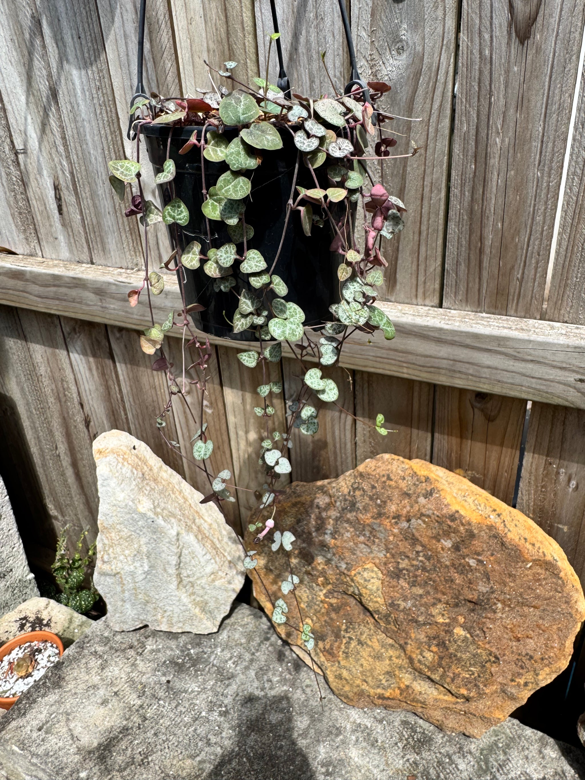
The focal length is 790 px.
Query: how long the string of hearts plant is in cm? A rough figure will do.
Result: 37 centimetres
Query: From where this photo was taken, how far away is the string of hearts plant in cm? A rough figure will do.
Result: 49 centimetres
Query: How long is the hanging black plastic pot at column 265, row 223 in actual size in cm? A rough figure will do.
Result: 17 centimetres
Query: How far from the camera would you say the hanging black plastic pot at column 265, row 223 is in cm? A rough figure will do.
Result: 50 centimetres
